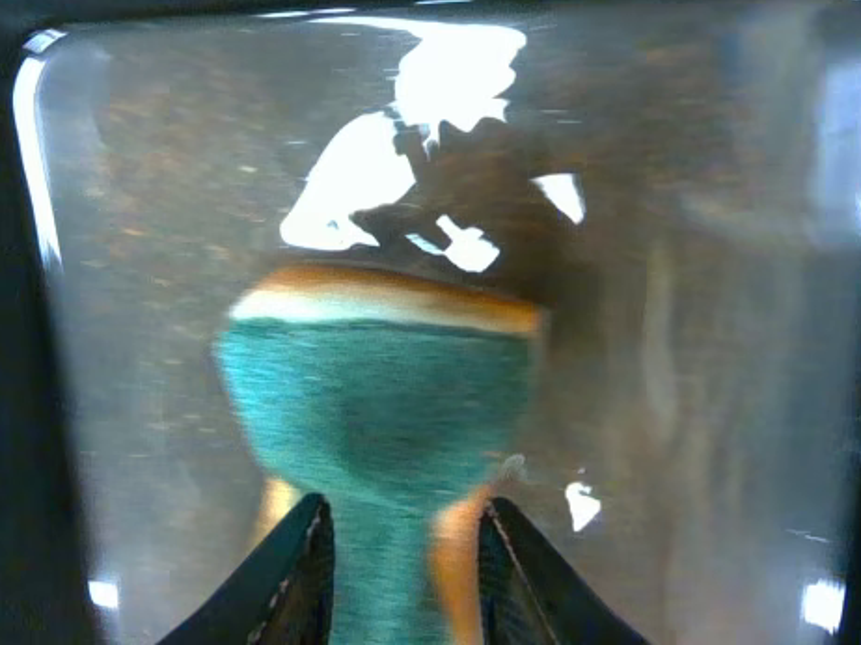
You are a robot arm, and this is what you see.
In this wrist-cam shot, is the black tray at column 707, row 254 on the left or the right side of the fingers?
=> right
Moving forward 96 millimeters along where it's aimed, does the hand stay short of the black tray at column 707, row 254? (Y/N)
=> N
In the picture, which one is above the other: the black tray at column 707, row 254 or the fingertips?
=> the black tray at column 707, row 254
